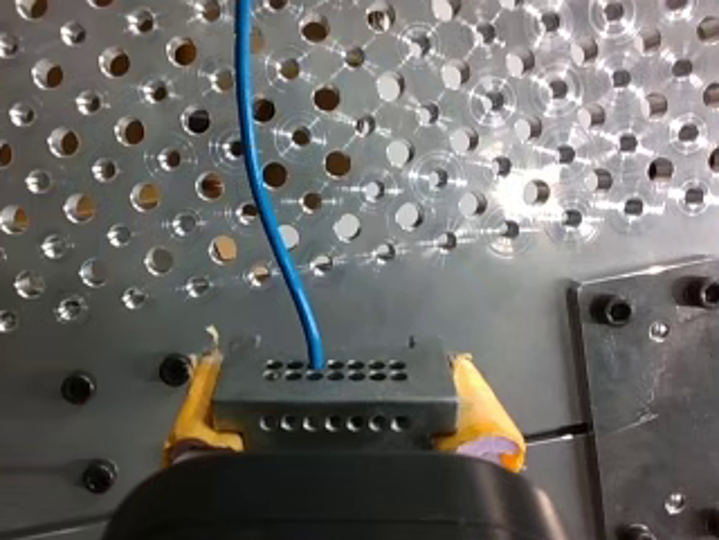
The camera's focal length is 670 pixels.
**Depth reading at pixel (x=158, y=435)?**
~8.4 inches.

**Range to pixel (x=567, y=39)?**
~8.4 inches.

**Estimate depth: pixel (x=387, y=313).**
~8.6 inches.

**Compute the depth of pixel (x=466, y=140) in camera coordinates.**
~8.4 inches.

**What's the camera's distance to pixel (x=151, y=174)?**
~8.0 inches.

